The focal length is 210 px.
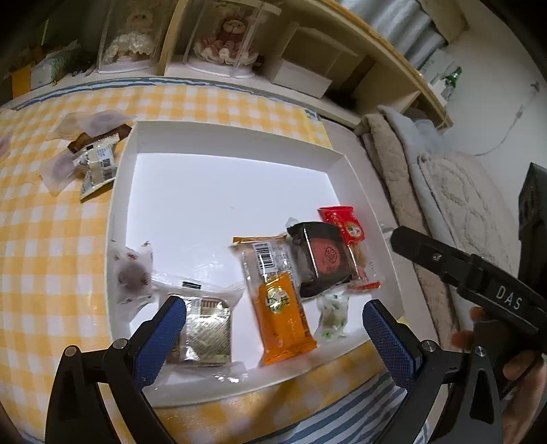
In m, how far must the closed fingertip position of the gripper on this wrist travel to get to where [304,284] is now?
0.086

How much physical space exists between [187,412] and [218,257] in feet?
0.466

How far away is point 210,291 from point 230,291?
1.8 cm

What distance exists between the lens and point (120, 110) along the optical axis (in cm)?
24.4

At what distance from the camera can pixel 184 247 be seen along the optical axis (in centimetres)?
18.8

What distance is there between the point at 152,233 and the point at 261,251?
0.103 m

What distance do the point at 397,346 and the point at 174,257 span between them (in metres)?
0.176

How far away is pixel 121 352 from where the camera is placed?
0.180ft

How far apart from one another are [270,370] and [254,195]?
0.591ft

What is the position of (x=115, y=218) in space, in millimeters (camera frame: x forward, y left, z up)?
(150, 127, 13)

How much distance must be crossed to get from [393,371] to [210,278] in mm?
157

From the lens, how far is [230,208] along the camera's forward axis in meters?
0.226

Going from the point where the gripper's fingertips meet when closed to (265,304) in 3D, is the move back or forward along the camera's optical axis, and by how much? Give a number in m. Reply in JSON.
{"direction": "forward", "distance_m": 0.053}

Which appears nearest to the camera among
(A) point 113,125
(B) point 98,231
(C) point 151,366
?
(C) point 151,366

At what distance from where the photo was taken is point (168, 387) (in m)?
0.123

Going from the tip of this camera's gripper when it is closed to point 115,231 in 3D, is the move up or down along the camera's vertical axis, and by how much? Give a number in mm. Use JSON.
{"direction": "up", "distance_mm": 37}

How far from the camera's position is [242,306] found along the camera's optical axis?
0.181m

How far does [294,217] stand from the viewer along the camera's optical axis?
0.250m

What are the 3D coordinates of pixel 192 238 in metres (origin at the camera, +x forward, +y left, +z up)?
(0.195, 0.070, -0.005)

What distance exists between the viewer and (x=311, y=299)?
21.3 centimetres

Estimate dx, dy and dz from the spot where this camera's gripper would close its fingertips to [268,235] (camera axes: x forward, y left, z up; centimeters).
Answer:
(9.5, 0.0, 3.3)

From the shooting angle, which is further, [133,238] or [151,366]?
[133,238]

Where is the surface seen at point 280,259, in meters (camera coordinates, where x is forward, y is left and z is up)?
(0.208, -0.012, -0.024)

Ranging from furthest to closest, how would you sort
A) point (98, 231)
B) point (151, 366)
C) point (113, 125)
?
point (113, 125) → point (98, 231) → point (151, 366)

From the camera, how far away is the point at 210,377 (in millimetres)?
142

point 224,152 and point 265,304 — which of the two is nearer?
point 265,304
